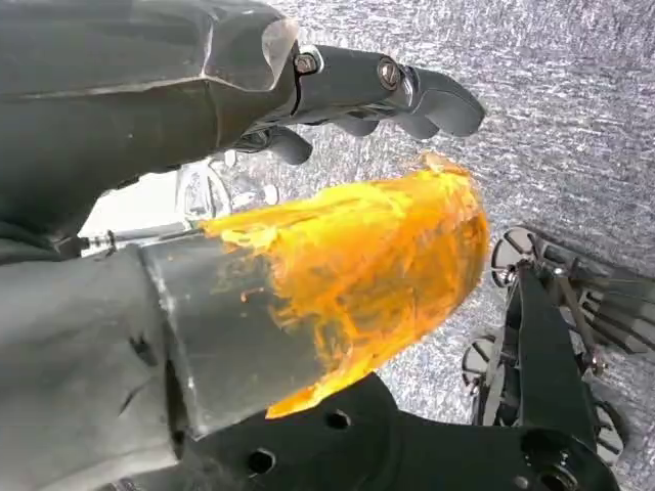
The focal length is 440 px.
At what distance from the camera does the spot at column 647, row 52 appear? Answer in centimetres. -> 47
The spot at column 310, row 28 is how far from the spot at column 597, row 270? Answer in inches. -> 29
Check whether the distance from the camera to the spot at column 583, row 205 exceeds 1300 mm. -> nope
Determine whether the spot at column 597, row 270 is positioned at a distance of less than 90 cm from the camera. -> yep
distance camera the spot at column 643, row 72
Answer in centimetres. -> 48
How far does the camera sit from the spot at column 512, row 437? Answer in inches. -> 9
